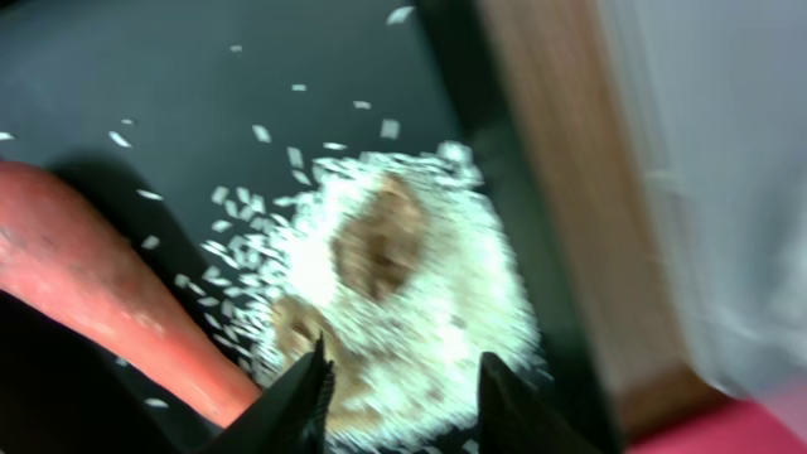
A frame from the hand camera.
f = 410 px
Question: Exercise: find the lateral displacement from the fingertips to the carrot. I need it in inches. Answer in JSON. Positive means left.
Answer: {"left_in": 4.1}

